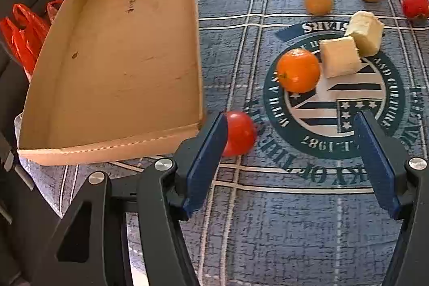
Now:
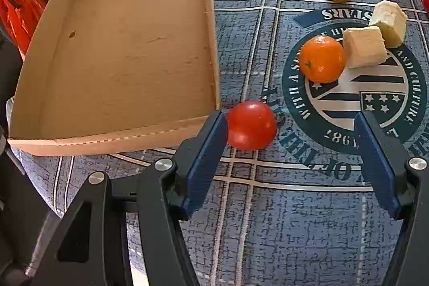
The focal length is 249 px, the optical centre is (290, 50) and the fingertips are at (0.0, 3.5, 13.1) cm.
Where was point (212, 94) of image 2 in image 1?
[198, 106]
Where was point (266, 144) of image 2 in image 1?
[247, 151]
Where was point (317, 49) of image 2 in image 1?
[292, 61]
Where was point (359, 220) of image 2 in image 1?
[335, 221]
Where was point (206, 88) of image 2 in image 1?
[193, 101]
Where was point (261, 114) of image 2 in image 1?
[241, 123]
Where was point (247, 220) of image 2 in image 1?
[229, 219]
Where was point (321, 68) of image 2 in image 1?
[295, 79]
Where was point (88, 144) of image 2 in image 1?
[90, 151]
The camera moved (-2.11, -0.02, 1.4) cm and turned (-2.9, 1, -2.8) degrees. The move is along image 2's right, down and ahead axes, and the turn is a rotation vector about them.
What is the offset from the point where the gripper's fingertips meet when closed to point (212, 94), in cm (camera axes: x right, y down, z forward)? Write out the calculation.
Match in image 1: (198, 106)
Lens distortion: too large to triangulate
Estimated depth ≈ 17.6 cm
Right of the camera ≈ -5.8 cm
Down from the camera ≈ 3.3 cm
From the fingertips = (right, down, depth) - fingertips = (-5.8, 3.3, 17.6) - (0.0, 3.5, 13.1) = (-5.8, -0.2, 4.5) cm
If I closed now, would that point be between the fingertips? no
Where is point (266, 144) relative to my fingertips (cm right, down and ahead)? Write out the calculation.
Match in image 1: (247, 151)
Lens distortion: too large to triangulate
Estimated depth ≈ 14.6 cm
Right of the camera ≈ -1.4 cm
Down from the camera ≈ 5.9 cm
From the fingertips = (right, down, depth) - fingertips = (-1.4, 5.9, 14.6) - (0.0, 3.5, 13.1) = (-1.4, 2.4, 1.5) cm
If I closed now, would that point be between the fingertips? no
